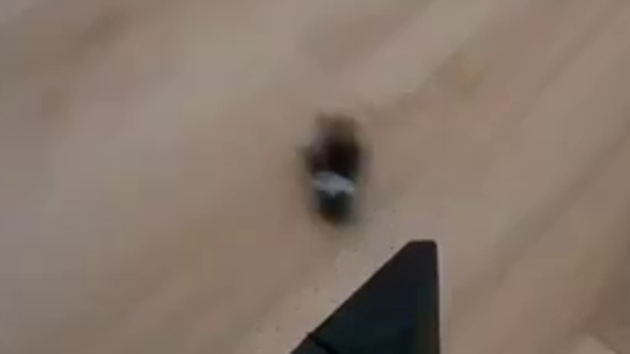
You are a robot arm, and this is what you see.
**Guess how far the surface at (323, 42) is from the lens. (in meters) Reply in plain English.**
From the viewpoint of this photo, the surface at (323, 42) is 0.286 meters away.

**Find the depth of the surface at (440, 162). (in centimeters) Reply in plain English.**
In this image, the depth of the surface at (440, 162) is roughly 25.9 centimeters.

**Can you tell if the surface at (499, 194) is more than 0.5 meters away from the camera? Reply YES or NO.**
NO

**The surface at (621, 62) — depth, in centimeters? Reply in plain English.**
Relative to the camera, the surface at (621, 62) sits at a depth of 28.4 centimeters.

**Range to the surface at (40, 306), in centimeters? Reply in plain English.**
The camera is separated from the surface at (40, 306) by 23.3 centimeters.

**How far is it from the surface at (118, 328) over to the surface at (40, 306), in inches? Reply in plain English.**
The 3D distance between the surface at (118, 328) and the surface at (40, 306) comes to 0.8 inches.

